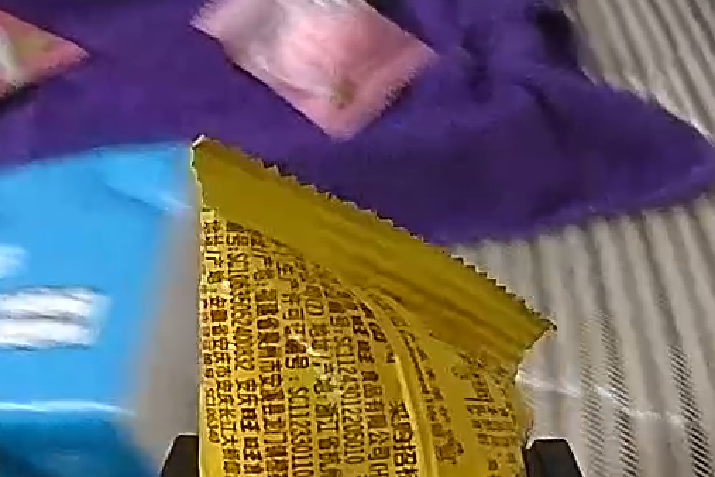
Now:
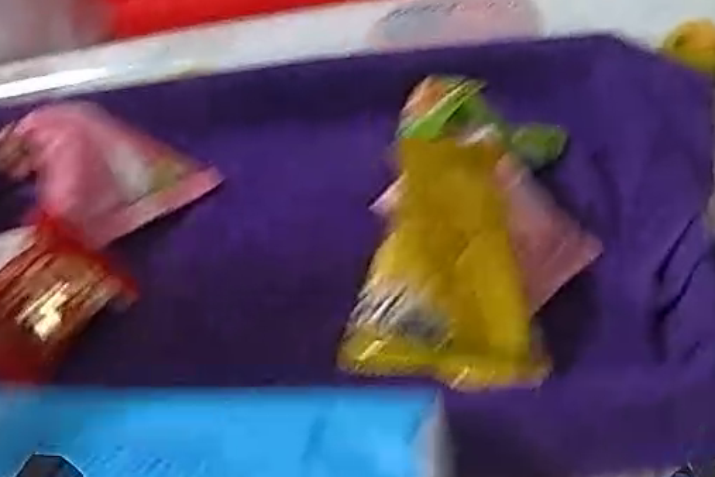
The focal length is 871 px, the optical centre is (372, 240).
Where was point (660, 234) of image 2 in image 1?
[479, 13]
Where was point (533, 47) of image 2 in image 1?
out of view
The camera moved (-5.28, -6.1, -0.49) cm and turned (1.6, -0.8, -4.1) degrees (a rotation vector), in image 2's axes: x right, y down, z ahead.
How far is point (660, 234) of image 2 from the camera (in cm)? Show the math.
Match in image 1: (479, 13)
Lens distortion: too large to triangulate
Estimated depth ≈ 28.0 cm
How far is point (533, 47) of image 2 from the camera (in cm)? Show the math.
Match in image 1: out of view, so can't triangulate
Estimated depth ≈ 38.6 cm
